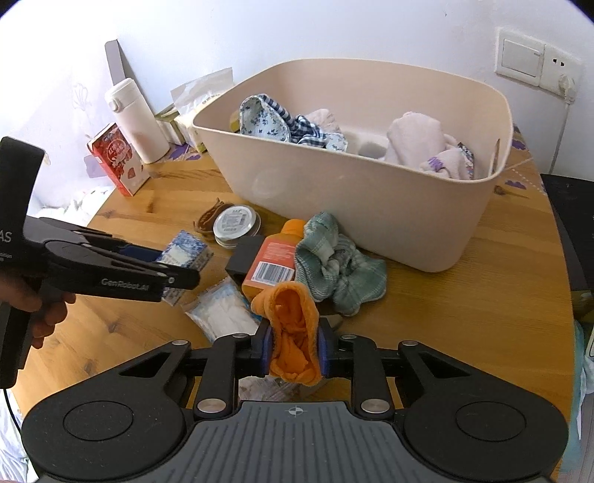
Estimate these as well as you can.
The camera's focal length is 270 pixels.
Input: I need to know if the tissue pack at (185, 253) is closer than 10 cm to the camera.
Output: no
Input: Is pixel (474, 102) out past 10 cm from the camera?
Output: yes
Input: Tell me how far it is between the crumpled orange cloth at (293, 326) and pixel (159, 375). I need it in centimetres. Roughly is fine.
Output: 7 cm
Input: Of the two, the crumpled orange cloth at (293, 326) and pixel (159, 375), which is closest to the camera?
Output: pixel (159, 375)
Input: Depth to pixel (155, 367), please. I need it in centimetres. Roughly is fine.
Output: 8 cm
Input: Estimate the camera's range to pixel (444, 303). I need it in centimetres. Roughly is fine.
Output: 21 cm
